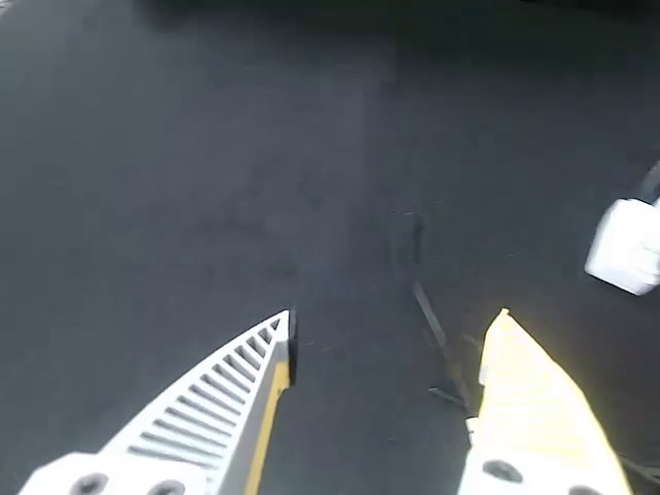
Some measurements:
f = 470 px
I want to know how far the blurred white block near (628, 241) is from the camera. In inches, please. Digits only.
10.6
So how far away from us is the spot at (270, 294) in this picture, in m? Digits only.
0.292
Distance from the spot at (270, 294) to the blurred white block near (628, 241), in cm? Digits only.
21.1
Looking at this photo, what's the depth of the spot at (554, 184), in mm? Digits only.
308
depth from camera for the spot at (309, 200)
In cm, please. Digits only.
31.5
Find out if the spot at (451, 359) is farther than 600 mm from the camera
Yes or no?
No
